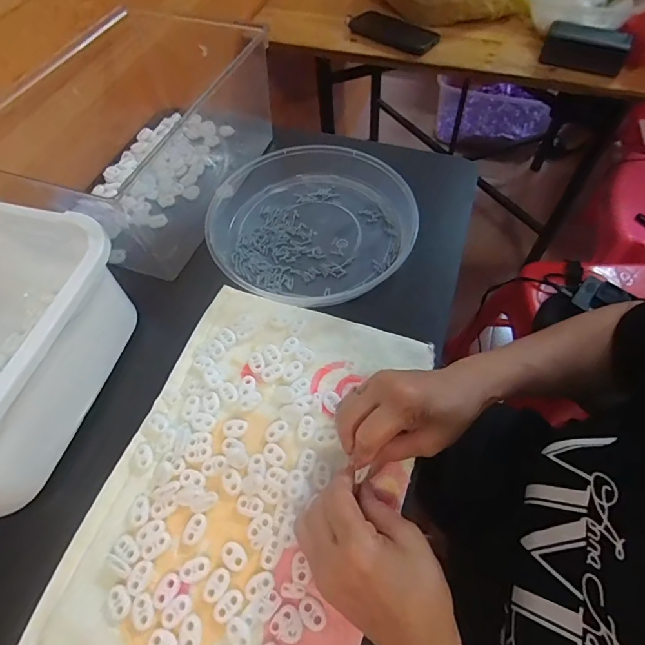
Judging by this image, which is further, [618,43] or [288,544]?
[618,43]

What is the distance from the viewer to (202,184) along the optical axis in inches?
21.51

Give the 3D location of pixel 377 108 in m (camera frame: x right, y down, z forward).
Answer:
(0.218, -0.846, 1.560)

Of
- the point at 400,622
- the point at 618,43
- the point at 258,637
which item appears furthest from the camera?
the point at 618,43

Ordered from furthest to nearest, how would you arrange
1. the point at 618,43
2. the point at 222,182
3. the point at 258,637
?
the point at 618,43, the point at 222,182, the point at 258,637

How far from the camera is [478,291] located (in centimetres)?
146.0

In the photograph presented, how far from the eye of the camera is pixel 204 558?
1.105 ft

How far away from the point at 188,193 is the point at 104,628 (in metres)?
0.44

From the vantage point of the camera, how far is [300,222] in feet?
1.66

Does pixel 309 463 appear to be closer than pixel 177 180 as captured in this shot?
Yes

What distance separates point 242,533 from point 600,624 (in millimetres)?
246

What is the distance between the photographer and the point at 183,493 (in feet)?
1.18

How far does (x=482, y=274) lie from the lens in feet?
4.78

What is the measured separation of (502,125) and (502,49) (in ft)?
3.53

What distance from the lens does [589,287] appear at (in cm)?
70.3

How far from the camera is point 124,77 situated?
1.900ft

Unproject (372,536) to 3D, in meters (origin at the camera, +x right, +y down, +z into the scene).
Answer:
(0.033, 0.137, 0.274)

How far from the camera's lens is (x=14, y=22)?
43.2cm

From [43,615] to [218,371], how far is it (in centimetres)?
21.3

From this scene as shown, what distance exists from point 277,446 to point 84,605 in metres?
0.17

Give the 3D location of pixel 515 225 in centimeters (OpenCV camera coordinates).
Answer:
(73.4, -37.1, 150.2)

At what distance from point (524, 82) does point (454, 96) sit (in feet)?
3.14
